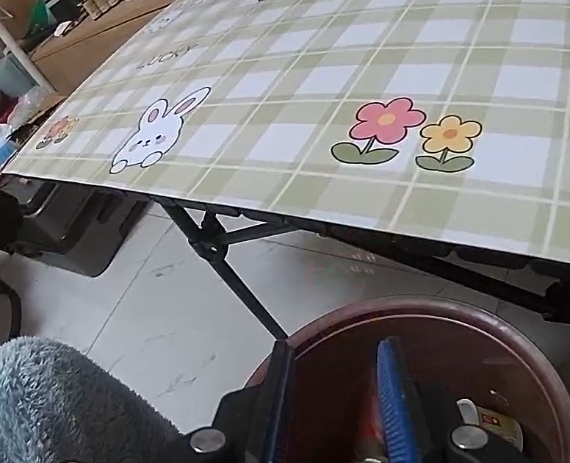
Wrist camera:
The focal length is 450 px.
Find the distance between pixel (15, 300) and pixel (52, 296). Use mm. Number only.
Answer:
200
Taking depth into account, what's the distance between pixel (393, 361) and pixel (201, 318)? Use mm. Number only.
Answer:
815
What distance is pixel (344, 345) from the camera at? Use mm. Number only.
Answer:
365
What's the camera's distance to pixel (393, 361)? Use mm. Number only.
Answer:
109
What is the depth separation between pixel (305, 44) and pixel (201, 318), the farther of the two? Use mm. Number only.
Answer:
546
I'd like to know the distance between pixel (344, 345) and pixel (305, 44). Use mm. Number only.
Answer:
248
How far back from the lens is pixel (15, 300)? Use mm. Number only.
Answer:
1265
